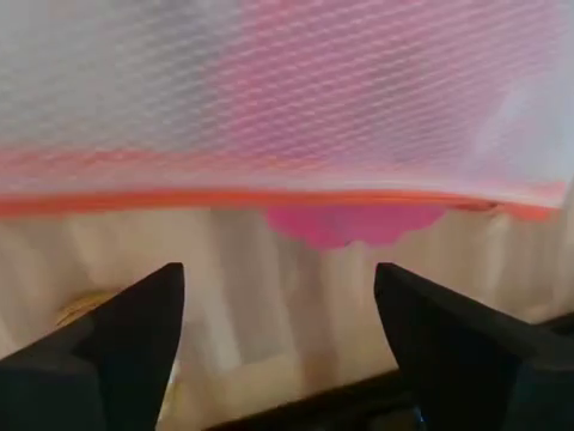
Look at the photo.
Input: For my depth test, please say which of pixel <355, 67> and pixel <132, 334> is the farther object.
Output: Pixel <355, 67>.
Input: 7.9 centimeters — is pixel <129, 210> closer than that to the camera? (yes/no)
Output: No.
Input: How far is pixel <464, 90> to pixel <129, 210> in centimetres? No need to be exact.
Output: Approx. 16 centimeters.
Input: Work out how far pixel <207, 170> is from the camera's viewpoint. Give it in centimetres. No need to be exact.
Output: Approx. 16 centimeters.
Input: With pixel <464, 90> as zero, what's the depth of pixel <374, 382> in centimetres? No need to be exact.
Output: Approx. 7 centimeters.
Input: What's the depth to pixel <200, 303> in centimetres? No need to be exact.
Output: Approx. 19 centimeters.
